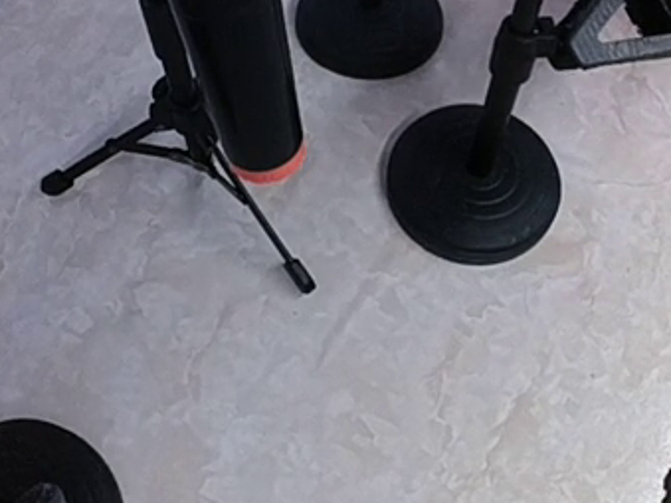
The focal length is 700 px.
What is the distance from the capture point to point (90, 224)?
43.5 centimetres

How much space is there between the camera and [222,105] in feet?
0.785

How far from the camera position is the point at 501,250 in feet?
1.366

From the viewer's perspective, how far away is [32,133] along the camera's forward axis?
46.5cm

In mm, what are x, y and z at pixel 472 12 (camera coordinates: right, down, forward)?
(105, -183, 511)

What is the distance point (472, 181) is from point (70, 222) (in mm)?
259

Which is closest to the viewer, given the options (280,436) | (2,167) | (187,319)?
(280,436)

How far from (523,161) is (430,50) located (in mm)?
111

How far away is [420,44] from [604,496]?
0.323 m

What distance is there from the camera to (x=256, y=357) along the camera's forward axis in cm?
39.9

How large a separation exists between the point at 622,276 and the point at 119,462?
0.322 m

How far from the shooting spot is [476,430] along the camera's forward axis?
381 millimetres

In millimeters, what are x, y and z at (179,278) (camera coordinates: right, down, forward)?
(-95, 17, 419)

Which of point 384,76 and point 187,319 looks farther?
point 384,76

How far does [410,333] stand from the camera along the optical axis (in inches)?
15.95

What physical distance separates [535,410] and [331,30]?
292mm

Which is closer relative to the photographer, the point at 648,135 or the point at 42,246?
the point at 42,246

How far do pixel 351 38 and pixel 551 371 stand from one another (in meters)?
0.263

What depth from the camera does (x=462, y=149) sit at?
1.434ft

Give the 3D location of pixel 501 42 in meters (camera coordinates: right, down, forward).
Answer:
(0.080, -0.100, 0.321)

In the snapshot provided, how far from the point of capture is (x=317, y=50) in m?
0.483

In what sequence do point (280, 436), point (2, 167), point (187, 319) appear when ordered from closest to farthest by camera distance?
point (280, 436) < point (187, 319) < point (2, 167)

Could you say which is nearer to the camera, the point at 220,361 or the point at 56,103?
the point at 220,361
